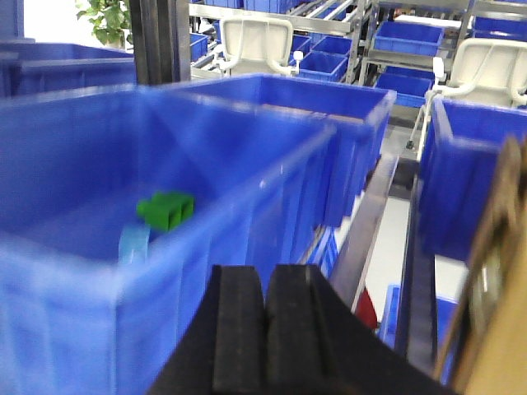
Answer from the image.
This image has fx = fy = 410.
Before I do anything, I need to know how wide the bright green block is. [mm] ~77 mm
